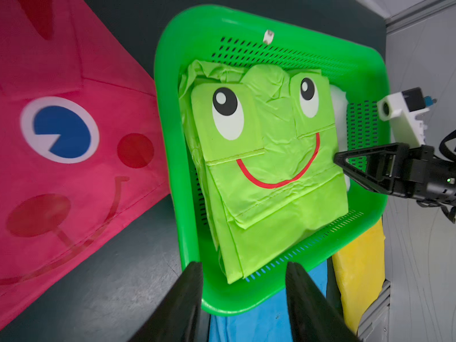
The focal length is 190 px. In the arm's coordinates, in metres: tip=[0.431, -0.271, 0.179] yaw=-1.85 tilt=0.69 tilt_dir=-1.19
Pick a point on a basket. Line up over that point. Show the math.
Basket: pixel (213, 33)
Where the gripper would land: (196, 227)
Gap right in the picture ≈ 0.015 m
Gap up in the picture ≈ 0.146 m
Picture right, in the arm's axes = (cos(yaw), sin(yaw)) = (cos(-1.85), sin(-1.85)) = (-0.276, -0.961)
Picture up, in the arm's axes = (-sin(yaw), cos(yaw)) = (0.961, -0.276)
Move = gap right × picture right + gap up × picture up = 0.015 × (-0.276, -0.961) + 0.146 × (0.961, -0.276) = (0.136, -0.055) m
Goal = tip + move = (0.431, -0.271) + (0.136, -0.055) = (0.567, -0.326) m
Length of the move = √(0.136² + (-0.055)²) = 0.147 m
Lined up to begin with (within 0.02 m)? 0.147 ≥ 0.02, so no
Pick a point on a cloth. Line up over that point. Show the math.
Cloth: pixel (70, 168)
Where the gripper would land: (196, 227)
Gap right in the picture ≈ -0.090 m
Gap up in the picture ≈ 0.044 m
Picture right, in the arm's axes = (cos(yaw), sin(yaw)) = (cos(-1.85), sin(-1.85)) = (-0.276, -0.961)
Picture up, in the arm's axes = (-sin(yaw), cos(yaw)) = (0.961, -0.276)
Move = gap right × picture right + gap up × picture up = -0.090 × (-0.276, -0.961) + 0.044 × (0.961, -0.276) = (0.067, 0.074) m
Goal = tip + move = (0.431, -0.271) + (0.067, 0.074) = (0.498, -0.197) m
Length of the move = √(0.067² + 0.074²) = 0.100 m
Lined up to begin with (within 0.02 m)? 0.100 ≥ 0.02, so no
